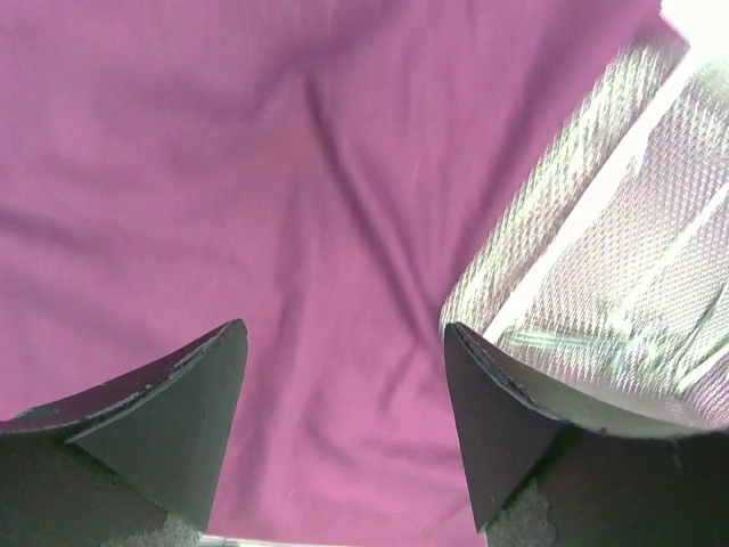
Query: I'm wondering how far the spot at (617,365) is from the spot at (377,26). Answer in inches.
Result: 15.0 in
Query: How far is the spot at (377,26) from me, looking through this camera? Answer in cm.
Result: 23.7 cm
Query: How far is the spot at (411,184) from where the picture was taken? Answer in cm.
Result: 29.0 cm
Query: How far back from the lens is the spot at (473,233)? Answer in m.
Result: 0.321 m
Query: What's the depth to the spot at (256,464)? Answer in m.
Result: 0.403 m
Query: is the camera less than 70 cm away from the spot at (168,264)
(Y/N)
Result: Y
